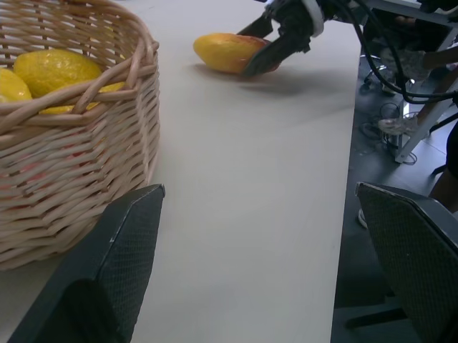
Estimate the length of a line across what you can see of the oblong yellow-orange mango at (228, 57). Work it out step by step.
Physical size ≈ 4.6 cm
Edge pixels: (226, 72), (232, 33)
Size in the image = √((232 − 226)² + (72 − 33)²) = 39 px
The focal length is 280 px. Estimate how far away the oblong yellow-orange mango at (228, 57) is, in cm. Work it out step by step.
Distance = focal length × physical size / size in the image = 280 × 4.6 / 39 = 33.0 cm
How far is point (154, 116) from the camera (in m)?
0.18
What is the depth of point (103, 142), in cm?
14.3
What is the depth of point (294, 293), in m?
0.18
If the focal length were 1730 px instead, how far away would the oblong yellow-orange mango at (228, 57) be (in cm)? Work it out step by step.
Distance = focal length × physical size / size in the image = 1730 × 4.6 / 39 = 204.1 cm
